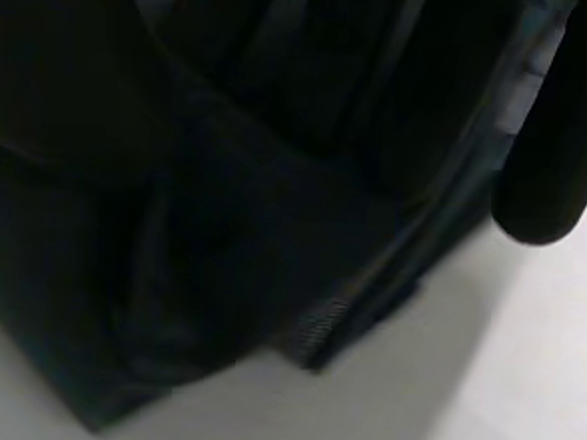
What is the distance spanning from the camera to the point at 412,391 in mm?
147

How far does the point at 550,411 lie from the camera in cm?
15.8

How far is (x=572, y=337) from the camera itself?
17.8 cm

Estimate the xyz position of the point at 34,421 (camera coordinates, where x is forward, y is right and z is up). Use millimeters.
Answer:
(117, -39, -30)

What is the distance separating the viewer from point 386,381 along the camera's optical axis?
0.15 meters

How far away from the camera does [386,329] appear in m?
0.15

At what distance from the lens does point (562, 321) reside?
18.0 cm

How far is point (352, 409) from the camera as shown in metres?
0.14

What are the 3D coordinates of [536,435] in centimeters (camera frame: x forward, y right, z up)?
(15.2, 4.7, -4.2)

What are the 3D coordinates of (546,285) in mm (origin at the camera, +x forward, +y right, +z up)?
(188, 60, -16)

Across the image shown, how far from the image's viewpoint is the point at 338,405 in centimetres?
13.8

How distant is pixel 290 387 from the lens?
0.451 feet
